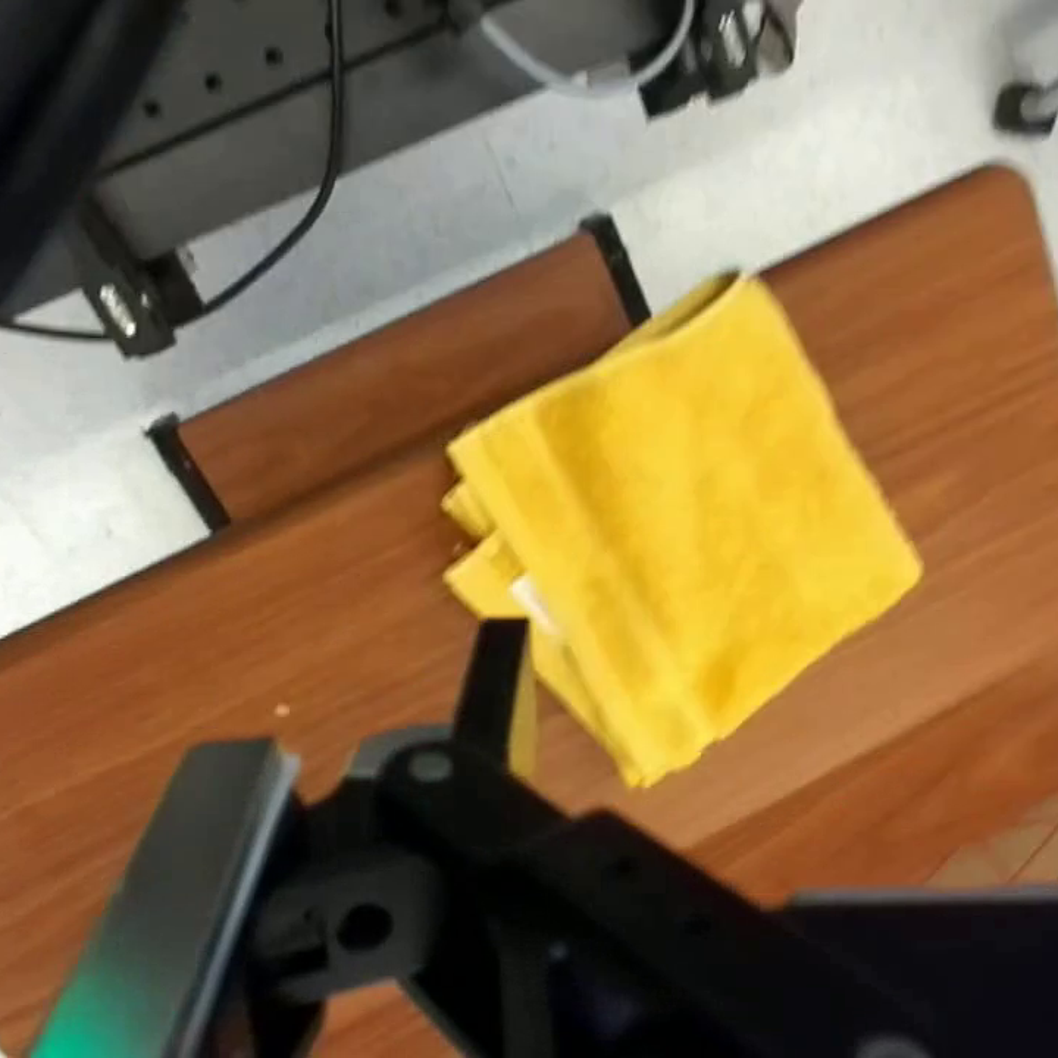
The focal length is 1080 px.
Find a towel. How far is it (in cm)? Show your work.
Location: (672, 509)
Edge pixels: (571, 376), (769, 698)
Apparent span = √((769 − 571)² + (698 − 376)²) = 378 px
Physical span ≈ 17.2 cm
Distance = focal length × physical span / apparent span = 1080 × 17.2 / 378 = 49.1 cm
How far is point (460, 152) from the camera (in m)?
1.097
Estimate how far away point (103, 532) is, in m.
1.138
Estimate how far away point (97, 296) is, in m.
0.408
